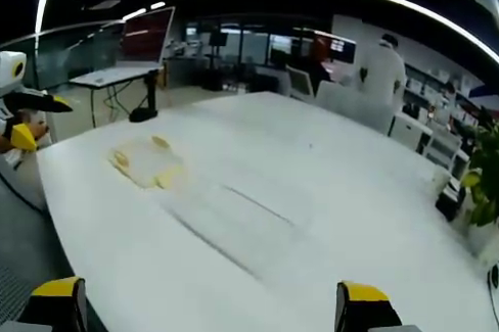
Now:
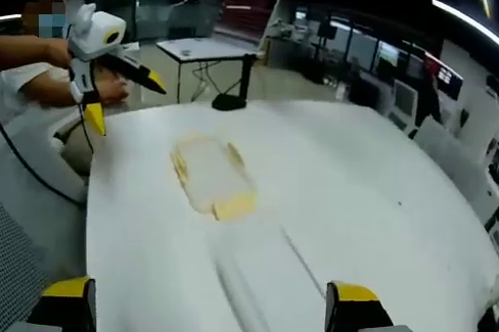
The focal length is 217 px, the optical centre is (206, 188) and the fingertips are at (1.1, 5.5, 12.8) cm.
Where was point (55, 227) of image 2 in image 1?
[27, 236]
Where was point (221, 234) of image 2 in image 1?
[169, 196]
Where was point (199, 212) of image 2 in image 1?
[146, 188]
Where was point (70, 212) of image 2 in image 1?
[37, 223]
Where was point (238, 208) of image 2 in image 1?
[176, 177]
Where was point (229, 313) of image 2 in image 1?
[204, 246]
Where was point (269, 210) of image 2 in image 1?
[202, 172]
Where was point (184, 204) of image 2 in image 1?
[130, 186]
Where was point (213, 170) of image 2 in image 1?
[146, 158]
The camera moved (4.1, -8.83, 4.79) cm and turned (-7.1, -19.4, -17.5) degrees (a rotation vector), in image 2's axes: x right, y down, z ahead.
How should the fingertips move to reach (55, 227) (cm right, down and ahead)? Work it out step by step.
In image 1: (27, 236)
Lens distortion: too large to triangulate
Estimated depth ~ 24.6 cm
Right of the camera ~ -21.1 cm
Down from the camera ~ 5.5 cm
Offset = (right, down, depth) - fingertips = (-21.1, 5.5, 24.6) - (1.1, 5.5, 12.8) = (-22.2, 0.0, 11.8) cm
Between the fingers? no
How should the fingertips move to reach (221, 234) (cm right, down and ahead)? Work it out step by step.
In image 1: (169, 196)
Lens distortion: small
Without the rotation = (169, 196) rotated by (7.1, 19.4, 17.5) degrees = (246, 169)
Disparity in y = 169 - 234 = -65 px
Pixels from centre = 169 - 188 = -19 px
Depth = (focal length * move down - pixels from centre * move ahead) / disparity = (217 * (-8.83) - (-19) * 4.79) / (-65) = (-1916.11 - (-91.01)) / (-65) = -1825.1 / (-65) = 28.1 cm
Right of the camera = (x - centre x) * depth / focal length = (221 - 206) * 28.1 / 217 = 1.9 cm
Down from the camera = (y - centre y) * depth / focal length = (234 - 188) * 28.1 / 217 = 6.0 cm
Offset = (right, down, depth) - fingertips = (1.9, 6.0, 28.1) - (1.1, 5.5, 12.8) = (0.8, 0.5, 15.3) cm
Between the fingers? no
